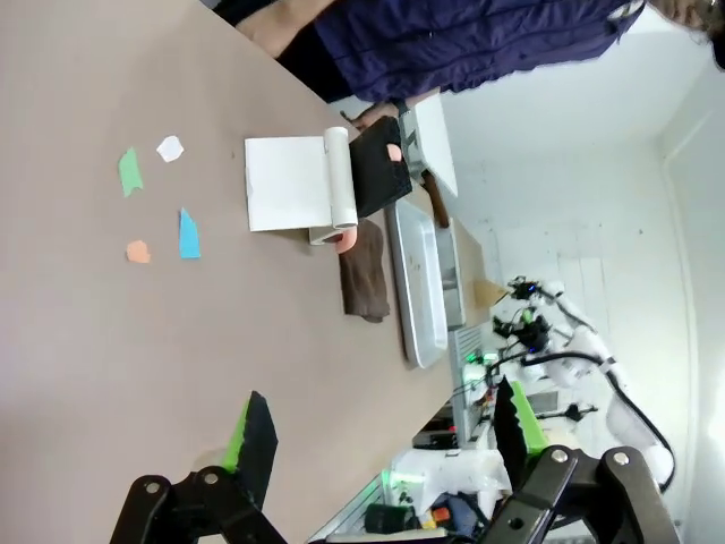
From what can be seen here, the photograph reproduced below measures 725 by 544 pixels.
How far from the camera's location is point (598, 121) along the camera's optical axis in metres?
2.992

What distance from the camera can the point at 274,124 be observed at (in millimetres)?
463

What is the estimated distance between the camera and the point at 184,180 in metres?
0.320

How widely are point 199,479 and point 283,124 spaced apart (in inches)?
18.83

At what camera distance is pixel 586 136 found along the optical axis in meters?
3.256

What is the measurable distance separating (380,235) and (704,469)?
3869 millimetres

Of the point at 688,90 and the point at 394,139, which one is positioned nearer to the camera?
the point at 394,139

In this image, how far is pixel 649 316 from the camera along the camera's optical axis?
316.4cm

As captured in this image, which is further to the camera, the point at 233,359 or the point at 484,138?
the point at 484,138

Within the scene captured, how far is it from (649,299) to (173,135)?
156.26 inches

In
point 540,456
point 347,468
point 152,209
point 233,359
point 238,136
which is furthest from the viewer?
point 347,468

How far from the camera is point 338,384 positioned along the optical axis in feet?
1.744

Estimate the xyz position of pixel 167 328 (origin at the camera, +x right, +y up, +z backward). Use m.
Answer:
(-0.158, -0.027, -0.290)

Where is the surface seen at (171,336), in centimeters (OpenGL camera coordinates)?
(-15.5, -3.4, -29.3)

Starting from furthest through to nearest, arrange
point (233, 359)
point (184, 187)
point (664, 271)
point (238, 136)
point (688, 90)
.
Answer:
point (664, 271) → point (688, 90) → point (238, 136) → point (233, 359) → point (184, 187)

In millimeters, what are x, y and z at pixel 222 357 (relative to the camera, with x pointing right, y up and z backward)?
(-131, -57, -344)

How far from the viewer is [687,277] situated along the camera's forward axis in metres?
2.978

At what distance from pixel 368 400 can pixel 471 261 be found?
8.114 feet

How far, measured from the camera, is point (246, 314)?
15.07 inches

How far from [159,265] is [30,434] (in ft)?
0.533

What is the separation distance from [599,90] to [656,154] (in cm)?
120.8

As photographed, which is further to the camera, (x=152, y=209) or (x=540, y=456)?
(x=152, y=209)

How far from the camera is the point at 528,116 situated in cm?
305.4
